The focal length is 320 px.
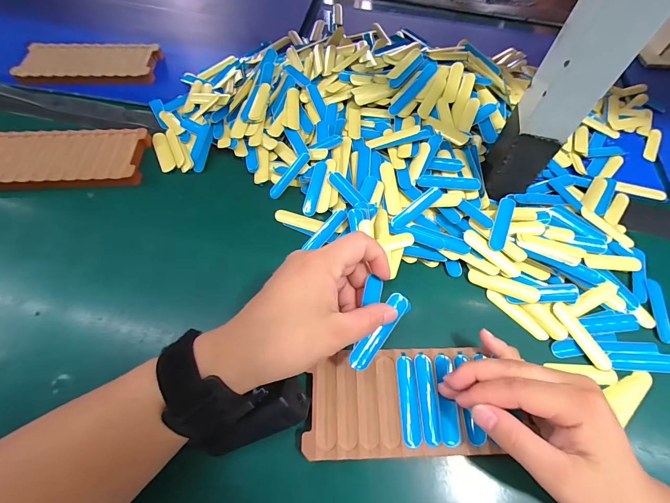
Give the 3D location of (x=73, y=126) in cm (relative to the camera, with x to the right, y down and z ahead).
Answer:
(-31.3, -15.1, 38.7)

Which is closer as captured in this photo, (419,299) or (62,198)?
(419,299)

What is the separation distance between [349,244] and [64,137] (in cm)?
38.6

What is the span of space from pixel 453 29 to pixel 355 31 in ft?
0.545

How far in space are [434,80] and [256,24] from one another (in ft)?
1.101

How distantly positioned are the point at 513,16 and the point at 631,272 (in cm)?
49.3

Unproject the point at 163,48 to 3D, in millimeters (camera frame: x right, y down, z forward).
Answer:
(-257, -307, 476)

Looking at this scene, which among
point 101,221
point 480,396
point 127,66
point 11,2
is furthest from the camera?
point 11,2

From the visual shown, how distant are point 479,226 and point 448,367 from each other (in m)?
0.140

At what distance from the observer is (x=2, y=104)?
42.3 centimetres

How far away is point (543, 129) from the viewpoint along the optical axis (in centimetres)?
25.6

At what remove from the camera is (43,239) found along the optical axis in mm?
328

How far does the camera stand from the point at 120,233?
0.329 meters

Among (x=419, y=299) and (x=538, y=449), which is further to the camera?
(x=419, y=299)

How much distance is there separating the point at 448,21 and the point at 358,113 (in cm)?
31.4

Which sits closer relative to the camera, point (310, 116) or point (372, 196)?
point (372, 196)

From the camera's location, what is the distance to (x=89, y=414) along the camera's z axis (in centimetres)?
17.4

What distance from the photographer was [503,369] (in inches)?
8.37

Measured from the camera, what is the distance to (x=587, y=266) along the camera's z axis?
296mm

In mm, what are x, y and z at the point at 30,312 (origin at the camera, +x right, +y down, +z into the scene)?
(-266, 52, 290)

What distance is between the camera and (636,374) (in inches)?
10.34

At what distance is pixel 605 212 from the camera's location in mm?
331

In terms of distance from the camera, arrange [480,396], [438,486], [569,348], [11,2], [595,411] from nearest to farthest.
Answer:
[595,411]
[480,396]
[438,486]
[569,348]
[11,2]
